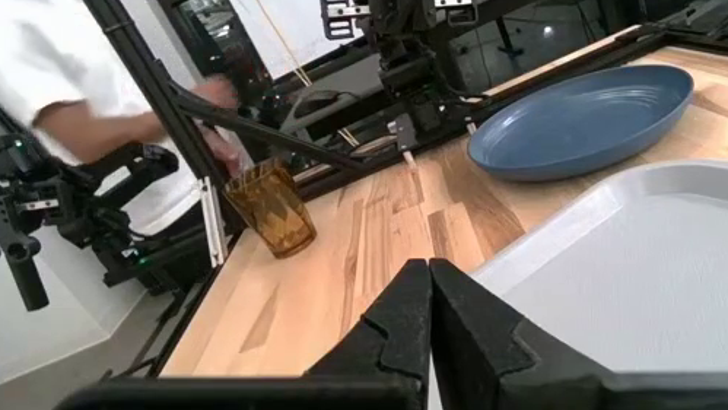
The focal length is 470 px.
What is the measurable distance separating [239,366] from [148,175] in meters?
0.628

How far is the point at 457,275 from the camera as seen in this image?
94 millimetres

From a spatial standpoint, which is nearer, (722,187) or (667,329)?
(667,329)

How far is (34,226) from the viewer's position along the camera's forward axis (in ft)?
2.505

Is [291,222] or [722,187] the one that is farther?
[291,222]

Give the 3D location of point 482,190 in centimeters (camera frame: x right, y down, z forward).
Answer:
(13.7, -1.7, 54.0)

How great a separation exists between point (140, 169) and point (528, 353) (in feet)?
3.287

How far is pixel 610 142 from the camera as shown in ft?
1.604

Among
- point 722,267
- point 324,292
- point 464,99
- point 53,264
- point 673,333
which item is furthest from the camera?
point 53,264

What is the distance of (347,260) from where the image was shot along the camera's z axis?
54.2cm

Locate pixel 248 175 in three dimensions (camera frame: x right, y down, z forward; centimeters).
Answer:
(-15.5, -4.0, 64.9)

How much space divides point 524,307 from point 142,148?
0.879m

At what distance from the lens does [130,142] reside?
39.01 inches

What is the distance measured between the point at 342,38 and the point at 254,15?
2.814 meters

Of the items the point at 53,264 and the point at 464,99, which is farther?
the point at 53,264

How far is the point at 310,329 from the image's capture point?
0.454m

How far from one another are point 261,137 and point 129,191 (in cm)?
33.8

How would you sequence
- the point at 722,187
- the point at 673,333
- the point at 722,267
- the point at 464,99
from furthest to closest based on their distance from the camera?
the point at 464,99 → the point at 722,187 → the point at 722,267 → the point at 673,333

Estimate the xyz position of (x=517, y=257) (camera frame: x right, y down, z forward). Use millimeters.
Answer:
(122, 42, 372)

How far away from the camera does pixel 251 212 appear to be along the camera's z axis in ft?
2.008

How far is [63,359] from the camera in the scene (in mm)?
3064

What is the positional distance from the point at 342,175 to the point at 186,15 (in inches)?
131.19

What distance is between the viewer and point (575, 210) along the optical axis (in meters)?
0.386
